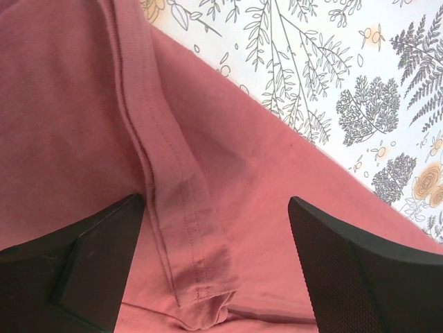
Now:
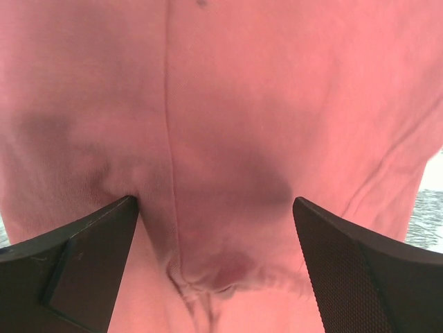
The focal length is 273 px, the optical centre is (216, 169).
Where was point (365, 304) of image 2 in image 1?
on the gripper
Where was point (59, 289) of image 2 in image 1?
on the gripper
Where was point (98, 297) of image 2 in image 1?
on the gripper
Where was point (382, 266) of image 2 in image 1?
on the gripper
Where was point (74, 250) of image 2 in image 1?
on the gripper
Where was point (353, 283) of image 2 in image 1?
on the gripper
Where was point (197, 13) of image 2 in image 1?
out of view
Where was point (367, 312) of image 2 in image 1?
on the gripper
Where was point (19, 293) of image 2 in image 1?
on the gripper
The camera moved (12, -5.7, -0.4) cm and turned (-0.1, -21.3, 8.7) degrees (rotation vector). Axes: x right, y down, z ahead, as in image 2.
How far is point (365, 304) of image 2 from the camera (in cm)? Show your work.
Same point in image 1: it moves with the camera, so can't triangulate
Depth by eye ~ 7.6 cm
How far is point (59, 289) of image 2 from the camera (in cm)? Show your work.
Same point in image 1: it moves with the camera, so can't triangulate
Depth by eye ~ 7.7 cm
